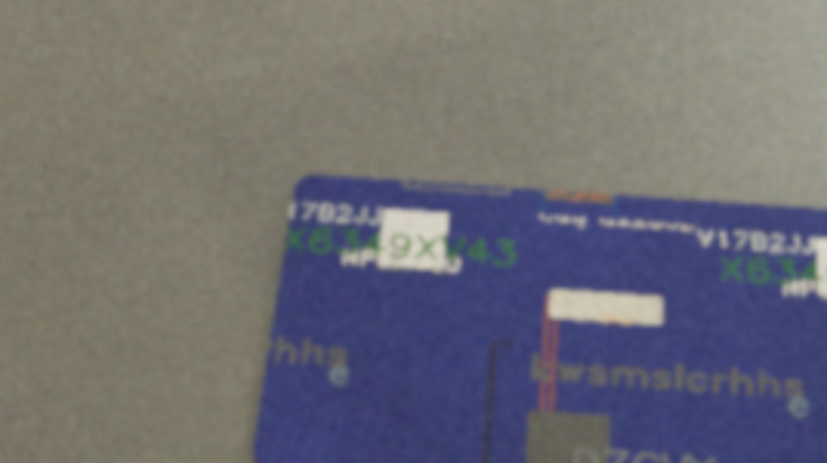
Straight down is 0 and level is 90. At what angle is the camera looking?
About 38 deg.
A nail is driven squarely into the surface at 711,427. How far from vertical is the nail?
About 0 deg.
